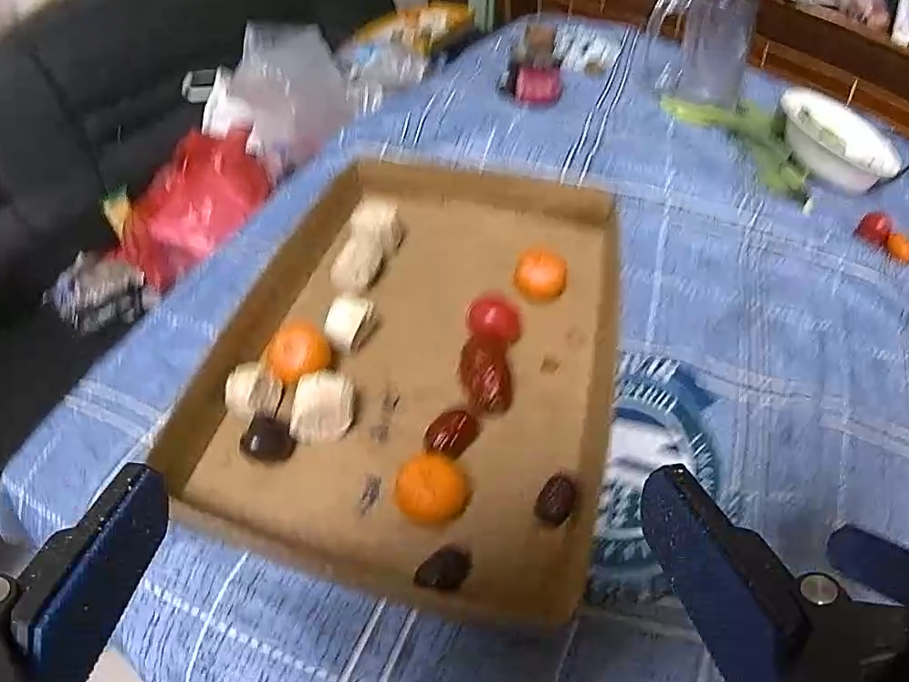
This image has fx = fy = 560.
Hey, how wide's the orange at <431, 488>? I need it in m. Answer: 0.034 m
Taking depth into account, what's the distance between the cardboard tray at <298, 509> and the red tomato at <491, 311>? I need it in m. Answer: 0.152 m
Say the depth of the cardboard tray. I need it in m. Answer: 0.260 m
